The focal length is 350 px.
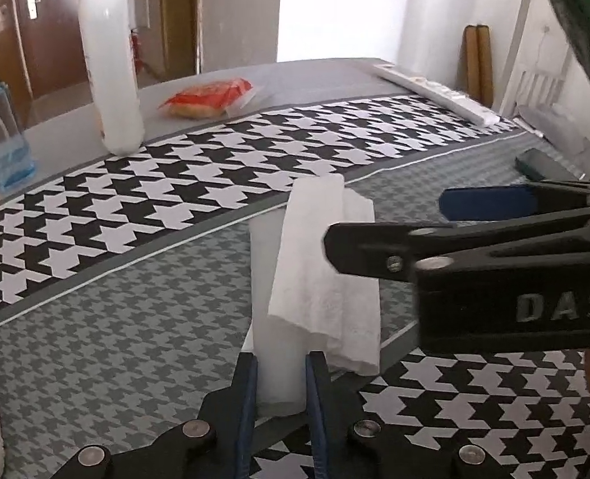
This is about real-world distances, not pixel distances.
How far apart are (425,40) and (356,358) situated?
1.99 m

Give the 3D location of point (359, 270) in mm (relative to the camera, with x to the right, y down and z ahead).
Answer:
(22, 10, 118)

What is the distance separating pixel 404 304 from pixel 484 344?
0.10 metres

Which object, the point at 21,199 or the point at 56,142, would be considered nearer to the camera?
the point at 21,199

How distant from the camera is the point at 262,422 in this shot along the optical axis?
4.57 inches

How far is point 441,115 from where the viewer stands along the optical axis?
0.37 metres

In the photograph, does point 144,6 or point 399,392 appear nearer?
point 399,392

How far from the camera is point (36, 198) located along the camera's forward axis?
8.07 inches

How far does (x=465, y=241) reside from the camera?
8.0cm

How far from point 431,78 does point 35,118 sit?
9.760 feet

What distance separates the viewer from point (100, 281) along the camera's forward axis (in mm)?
157

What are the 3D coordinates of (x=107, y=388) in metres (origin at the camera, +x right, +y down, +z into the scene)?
(-0.077, 0.060, 0.117)

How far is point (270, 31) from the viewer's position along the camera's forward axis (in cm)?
120.4

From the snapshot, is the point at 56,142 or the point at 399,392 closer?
the point at 399,392

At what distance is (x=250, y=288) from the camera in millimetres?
163

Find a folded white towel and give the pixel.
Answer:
(322, 270)

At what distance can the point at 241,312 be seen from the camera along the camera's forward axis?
152mm

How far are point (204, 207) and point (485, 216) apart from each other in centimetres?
16.3
